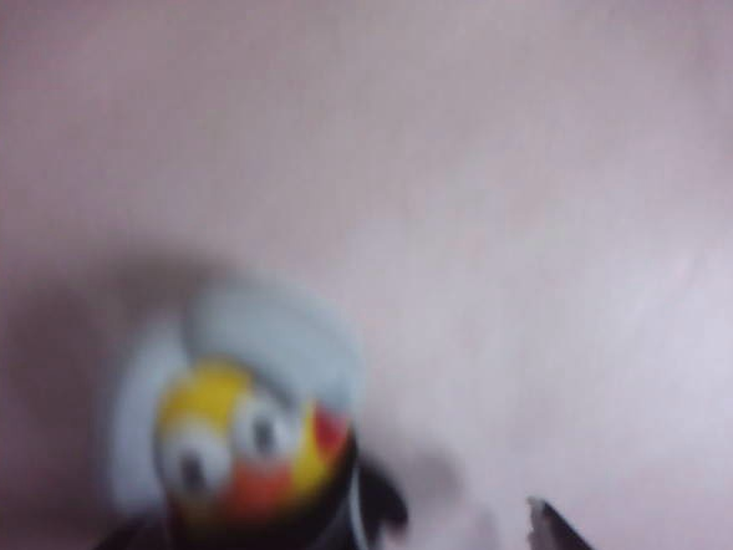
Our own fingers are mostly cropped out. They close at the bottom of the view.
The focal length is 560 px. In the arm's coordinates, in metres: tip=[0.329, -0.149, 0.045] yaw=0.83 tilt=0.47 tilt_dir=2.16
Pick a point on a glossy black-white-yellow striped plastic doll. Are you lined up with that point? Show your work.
Glossy black-white-yellow striped plastic doll: pixel (242, 453)
Going straight down, the gripper lands at: (339, 493)
Error right in the image ≈ -0.016 m
Error up in the image ≈ 0.016 m
Image right, in the arm's axes = (cos(yaw), sin(yaw)) = (cos(0.83), sin(0.83)) = (0.675, 0.738)
Image up, in the arm's axes = (-sin(yaw), cos(yaw)) = (-0.738, 0.675)
Move = error right · image right + error up · image up = -0.016 · (0.675, 0.738) + 0.016 · (-0.738, 0.675) = (-0.023, -0.001) m
Goal = tip + move = (0.329, -0.149) + (-0.023, -0.001) = (0.306, -0.150) m
Length of the move = √((-0.023)² + (-0.001)²) = 0.023 m
Lined up (within 0.02 m)? 0.023 ≥ 0.02, so no
